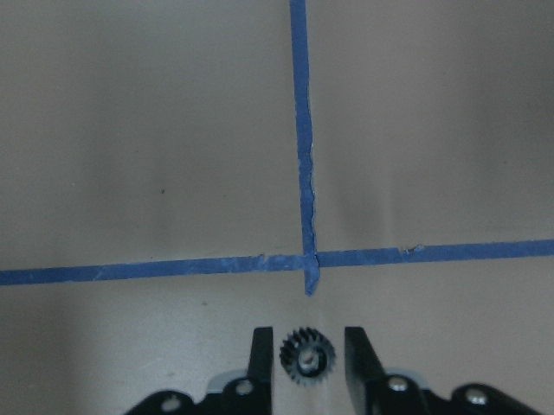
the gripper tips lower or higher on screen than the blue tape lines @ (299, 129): Lower
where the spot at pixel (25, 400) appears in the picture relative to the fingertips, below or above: Below
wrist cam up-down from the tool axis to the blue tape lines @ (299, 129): Up 96 mm
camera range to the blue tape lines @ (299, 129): 255 mm
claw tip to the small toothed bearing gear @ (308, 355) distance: 5 mm
